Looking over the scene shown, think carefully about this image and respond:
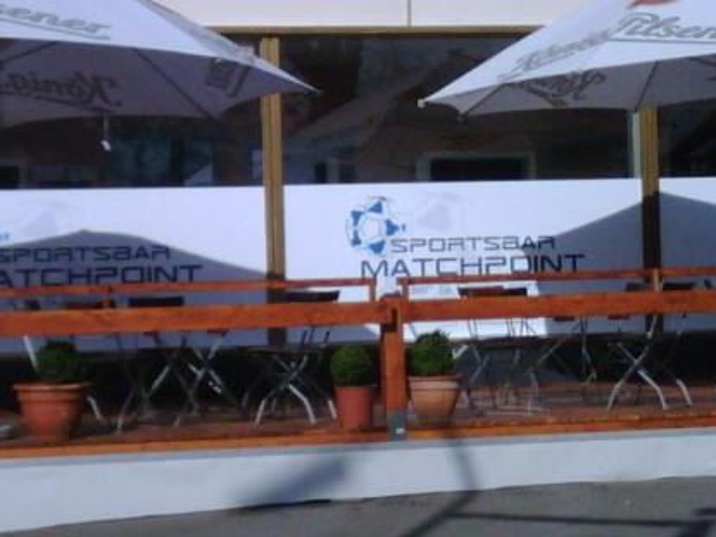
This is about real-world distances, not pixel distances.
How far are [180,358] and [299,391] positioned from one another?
761mm

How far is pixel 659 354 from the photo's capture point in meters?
12.5

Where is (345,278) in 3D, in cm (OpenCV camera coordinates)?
(-9, 8, 1477)

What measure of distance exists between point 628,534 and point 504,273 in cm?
525

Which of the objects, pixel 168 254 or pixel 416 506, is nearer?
pixel 416 506

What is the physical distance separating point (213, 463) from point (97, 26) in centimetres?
255

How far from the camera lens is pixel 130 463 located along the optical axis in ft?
35.3

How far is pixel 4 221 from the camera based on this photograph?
46.6ft

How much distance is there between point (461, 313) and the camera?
1114 cm

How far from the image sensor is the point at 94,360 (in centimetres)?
1158

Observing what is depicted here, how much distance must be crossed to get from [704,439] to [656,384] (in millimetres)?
768

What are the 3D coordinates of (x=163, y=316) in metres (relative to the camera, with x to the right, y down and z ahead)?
(-1.09, 0.27, 10.73)

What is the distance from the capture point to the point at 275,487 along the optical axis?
10961 millimetres

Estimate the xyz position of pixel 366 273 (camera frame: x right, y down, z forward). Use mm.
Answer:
(65, 39, 14795)

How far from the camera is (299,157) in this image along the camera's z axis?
14.9 metres

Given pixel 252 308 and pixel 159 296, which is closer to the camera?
pixel 252 308

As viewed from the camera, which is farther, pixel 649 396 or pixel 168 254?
pixel 168 254

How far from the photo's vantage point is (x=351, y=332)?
48.6 feet

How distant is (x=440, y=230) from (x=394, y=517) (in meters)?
4.72

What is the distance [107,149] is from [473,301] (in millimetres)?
4221

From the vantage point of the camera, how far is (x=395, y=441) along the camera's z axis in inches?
439
